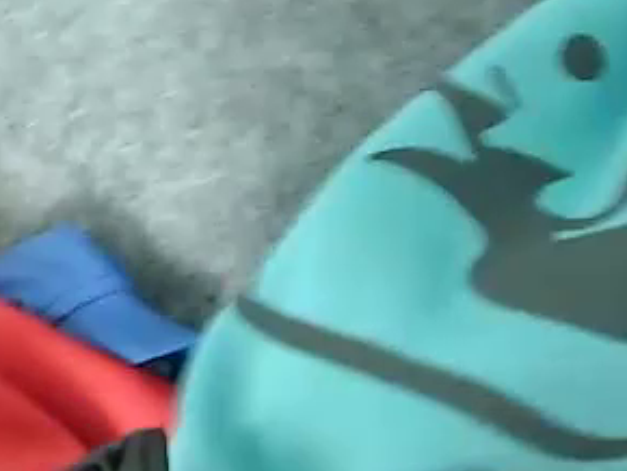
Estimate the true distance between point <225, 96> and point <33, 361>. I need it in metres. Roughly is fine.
0.08
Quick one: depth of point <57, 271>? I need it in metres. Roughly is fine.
0.23
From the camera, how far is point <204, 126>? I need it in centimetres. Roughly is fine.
25
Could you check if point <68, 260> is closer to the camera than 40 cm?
Yes
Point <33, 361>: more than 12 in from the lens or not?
No
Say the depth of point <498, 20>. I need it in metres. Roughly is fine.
0.24
